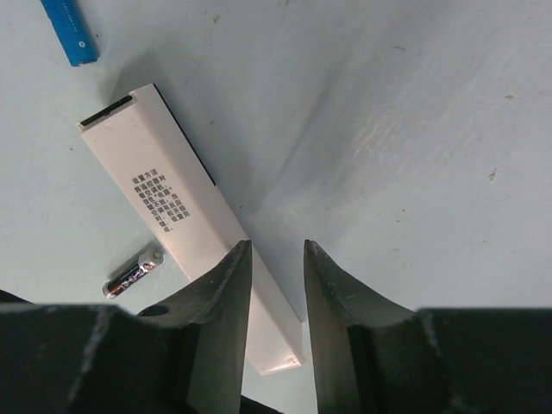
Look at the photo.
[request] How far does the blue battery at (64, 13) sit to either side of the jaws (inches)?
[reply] left: 3.2
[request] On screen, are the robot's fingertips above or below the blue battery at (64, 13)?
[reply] below
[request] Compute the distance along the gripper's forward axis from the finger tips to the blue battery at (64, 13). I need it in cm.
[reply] 5.5
